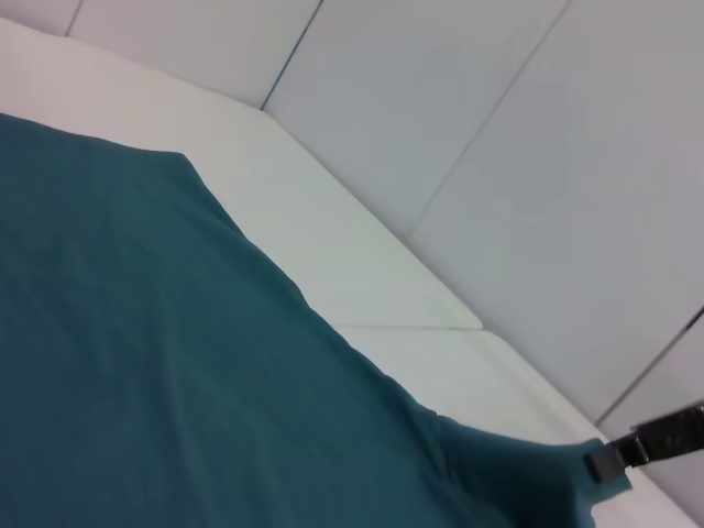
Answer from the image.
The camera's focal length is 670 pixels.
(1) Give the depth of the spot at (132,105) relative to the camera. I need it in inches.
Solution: about 32.8in
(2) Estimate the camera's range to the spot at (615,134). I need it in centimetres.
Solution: about 85.5cm
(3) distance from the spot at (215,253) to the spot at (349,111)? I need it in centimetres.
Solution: about 55.7cm
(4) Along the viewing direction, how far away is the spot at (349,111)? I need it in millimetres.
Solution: about 1107mm
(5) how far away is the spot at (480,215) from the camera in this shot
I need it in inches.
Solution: about 37.8in
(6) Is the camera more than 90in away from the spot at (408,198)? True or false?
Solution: false
